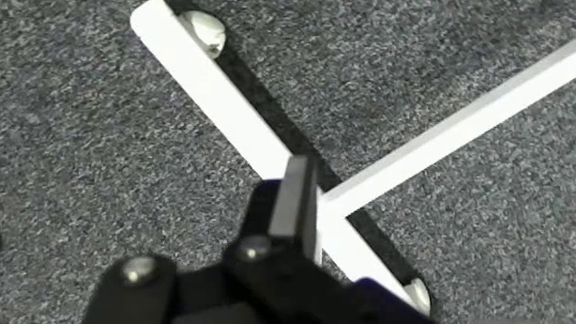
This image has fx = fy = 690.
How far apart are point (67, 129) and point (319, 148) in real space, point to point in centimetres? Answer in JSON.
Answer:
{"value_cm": 38.7}
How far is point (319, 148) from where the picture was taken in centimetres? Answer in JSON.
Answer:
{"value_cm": 106.3}
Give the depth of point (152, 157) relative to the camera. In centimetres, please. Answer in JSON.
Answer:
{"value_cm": 110.1}
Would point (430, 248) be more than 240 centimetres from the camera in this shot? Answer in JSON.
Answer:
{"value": false}
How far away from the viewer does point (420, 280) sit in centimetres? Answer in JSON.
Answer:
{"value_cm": 115.2}
